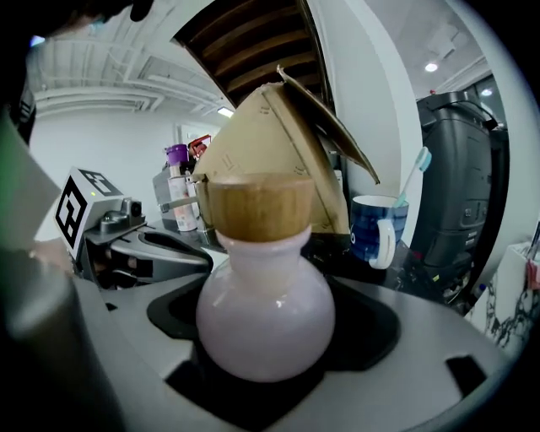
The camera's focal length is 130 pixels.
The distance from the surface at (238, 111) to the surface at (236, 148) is 7.6cm.
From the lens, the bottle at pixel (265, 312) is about 6.2cm away.
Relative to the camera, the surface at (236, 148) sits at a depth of 25.3cm.
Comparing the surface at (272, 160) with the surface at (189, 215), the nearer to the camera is the surface at (272, 160).
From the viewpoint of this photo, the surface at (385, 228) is 10.5cm away.
